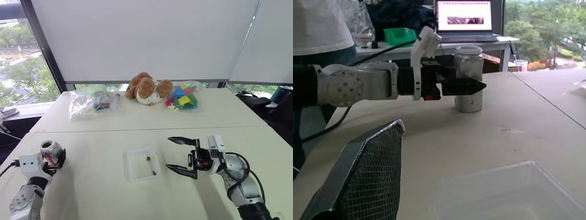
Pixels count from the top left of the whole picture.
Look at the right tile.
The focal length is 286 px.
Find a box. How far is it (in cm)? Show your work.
Position in the image: (513, 206)
Edge pixels: (434, 215), (573, 196)
Span in the image = sqrt((573 - 434)**2 + (215 - 196)**2) = 140 px
Actual span ~ 13.6 cm
Depth = focal length * actual span / span in the image = 286 * 13.6 / 140 = 27.8 cm
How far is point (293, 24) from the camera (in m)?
1.024
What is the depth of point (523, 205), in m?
0.269
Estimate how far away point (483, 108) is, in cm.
52.9
